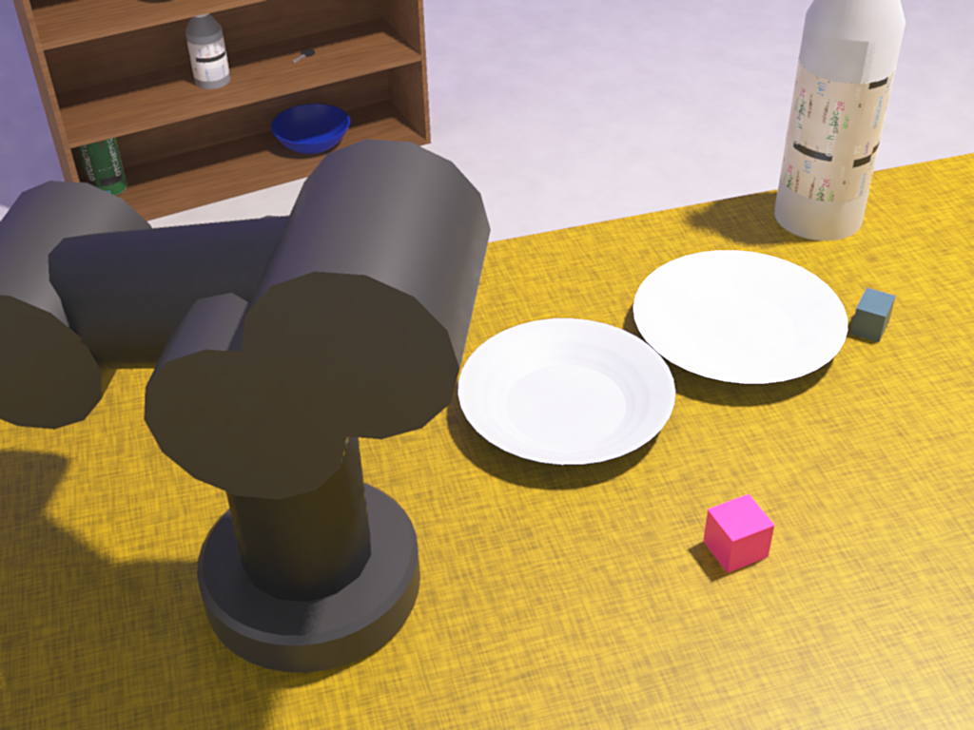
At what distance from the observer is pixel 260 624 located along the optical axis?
2.400 feet

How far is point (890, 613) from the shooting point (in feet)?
2.532

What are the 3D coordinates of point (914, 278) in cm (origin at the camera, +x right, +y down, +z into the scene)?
(35.3, -7.2, 102.7)

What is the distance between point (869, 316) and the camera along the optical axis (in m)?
0.956

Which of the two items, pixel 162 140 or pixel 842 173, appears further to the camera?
pixel 162 140

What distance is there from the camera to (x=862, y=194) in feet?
3.442

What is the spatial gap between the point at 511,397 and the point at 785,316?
0.236 metres

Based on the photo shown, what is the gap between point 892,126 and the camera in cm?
237.1

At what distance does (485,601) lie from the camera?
78.5 centimetres

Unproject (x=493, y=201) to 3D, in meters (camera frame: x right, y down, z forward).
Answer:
(0.011, -0.289, 2.205)

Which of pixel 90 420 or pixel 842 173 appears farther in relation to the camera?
pixel 842 173

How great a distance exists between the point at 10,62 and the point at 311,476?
2307 millimetres

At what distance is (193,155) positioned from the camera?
2.325 meters

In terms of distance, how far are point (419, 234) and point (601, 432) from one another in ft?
1.126

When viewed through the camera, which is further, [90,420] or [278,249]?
[90,420]

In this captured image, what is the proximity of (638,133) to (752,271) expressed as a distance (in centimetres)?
140.6

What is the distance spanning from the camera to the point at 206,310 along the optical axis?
2.049 feet
